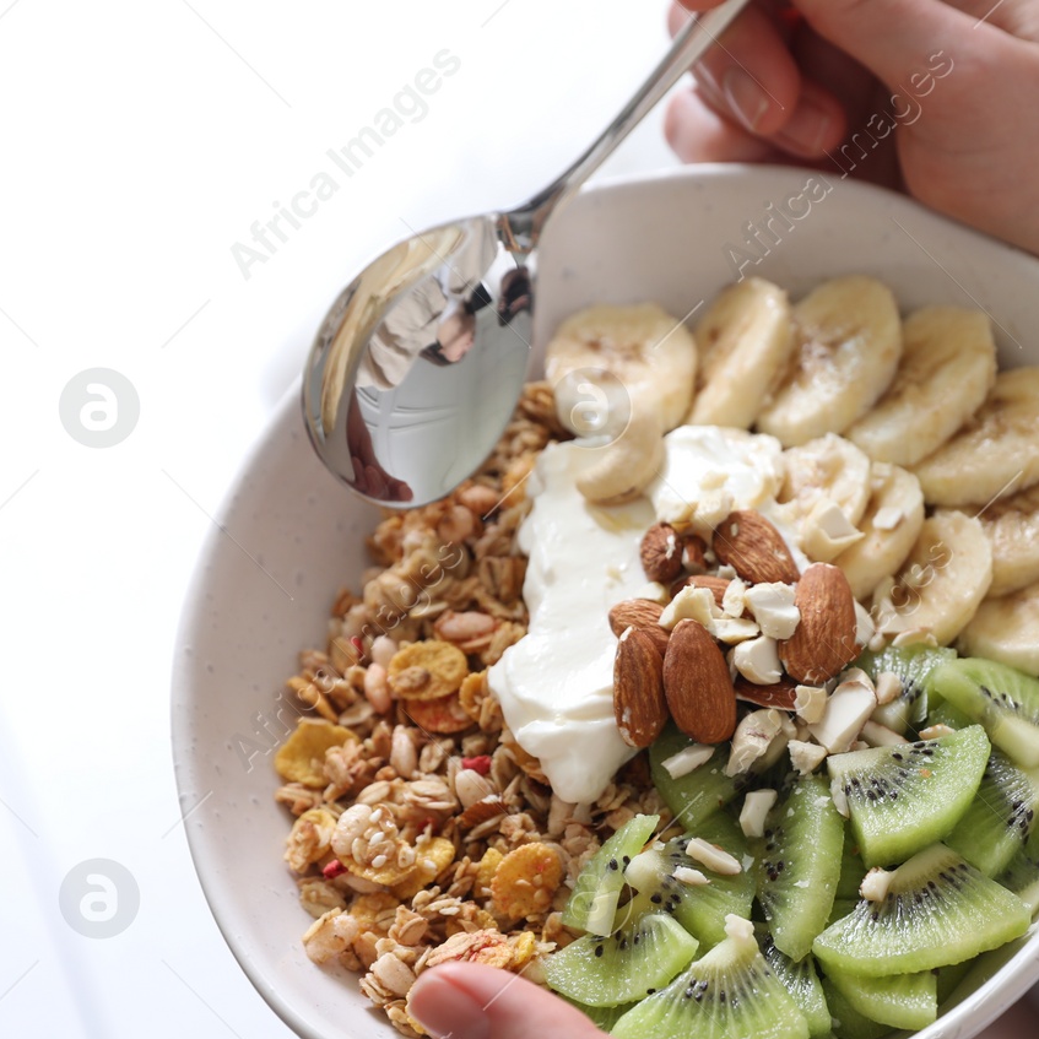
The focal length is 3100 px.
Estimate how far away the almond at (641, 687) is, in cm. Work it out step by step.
Edge pixels: (631, 626), (644, 747)
Physical size ≈ 2.2 cm
Size in pixels = √((644 − 631)² + (747 − 626)²) = 122 px
Depth = focal length × physical size / size in pixels = 3100 × 2.2 / 122 = 55.9 cm
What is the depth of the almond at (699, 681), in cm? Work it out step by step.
Edge pixels: (683, 619), (710, 744)
Physical size ≈ 2.3 cm
Size in pixels = √((710 − 683)² + (744 − 619)²) = 128 px
Depth = focal length × physical size / size in pixels = 3100 × 2.3 / 128 = 55.7 cm
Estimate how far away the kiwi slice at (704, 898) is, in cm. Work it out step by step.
Edge pixels: (632, 886), (728, 812)
Physical size ≈ 2.1 cm
Size in pixels = √((728 − 632)² + (886 − 812)²) = 121 px
Depth = focal length × physical size / size in pixels = 3100 × 2.1 / 121 = 53.8 cm
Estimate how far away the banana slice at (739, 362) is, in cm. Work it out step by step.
Edge pixels: (752, 276), (734, 428)
Physical size ≈ 2.9 cm
Size in pixels = √((752 − 734)² + (428 − 276)²) = 153 px
Depth = focal length × physical size / size in pixels = 3100 × 2.9 / 153 = 58.8 cm
